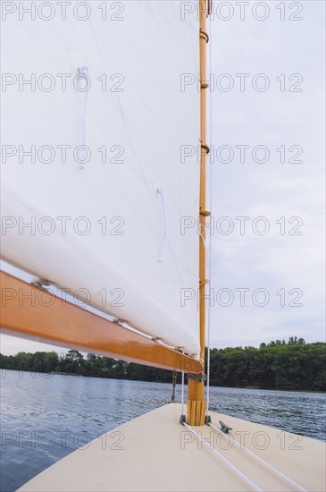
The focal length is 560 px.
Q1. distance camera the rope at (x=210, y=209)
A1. It's roughly 4.044 m from the lens.

